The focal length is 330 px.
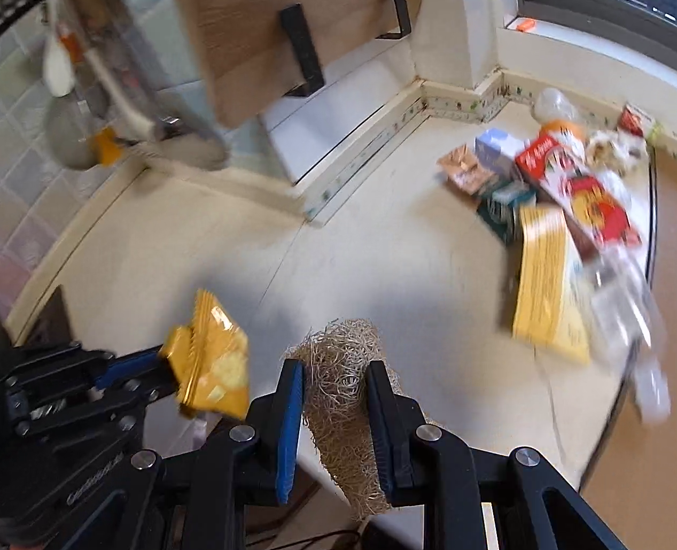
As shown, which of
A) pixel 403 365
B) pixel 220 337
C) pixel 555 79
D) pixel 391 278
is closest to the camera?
pixel 220 337

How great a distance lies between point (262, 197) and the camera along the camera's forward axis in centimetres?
38.0

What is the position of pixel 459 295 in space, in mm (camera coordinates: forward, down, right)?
(249, 15, 95)

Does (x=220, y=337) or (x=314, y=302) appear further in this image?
(x=314, y=302)

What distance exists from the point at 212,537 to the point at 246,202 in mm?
400

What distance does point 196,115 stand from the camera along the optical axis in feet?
1.093

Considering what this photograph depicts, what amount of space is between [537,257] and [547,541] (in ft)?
0.658

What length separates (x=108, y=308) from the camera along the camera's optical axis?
37.6 cm

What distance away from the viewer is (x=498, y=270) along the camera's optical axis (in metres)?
0.252

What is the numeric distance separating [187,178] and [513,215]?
0.475 metres

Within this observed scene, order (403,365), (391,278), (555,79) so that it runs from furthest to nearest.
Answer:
(555,79) → (391,278) → (403,365)

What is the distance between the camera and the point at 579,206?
207 millimetres

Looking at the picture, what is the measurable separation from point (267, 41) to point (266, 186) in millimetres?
169

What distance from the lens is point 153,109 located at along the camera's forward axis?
1.104 ft

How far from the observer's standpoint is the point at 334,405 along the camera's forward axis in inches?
4.50

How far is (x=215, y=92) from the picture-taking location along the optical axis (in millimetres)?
226

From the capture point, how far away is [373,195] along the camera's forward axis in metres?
0.347

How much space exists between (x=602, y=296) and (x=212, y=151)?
1.458 ft

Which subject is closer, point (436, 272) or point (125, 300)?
point (436, 272)

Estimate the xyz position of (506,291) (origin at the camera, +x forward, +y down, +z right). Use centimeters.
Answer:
(24.0, 1.1, 13.3)

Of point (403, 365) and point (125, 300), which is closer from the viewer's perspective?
point (403, 365)

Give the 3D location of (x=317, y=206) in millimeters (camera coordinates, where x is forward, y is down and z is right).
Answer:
(360, -75, -23)

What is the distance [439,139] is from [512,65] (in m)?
0.212
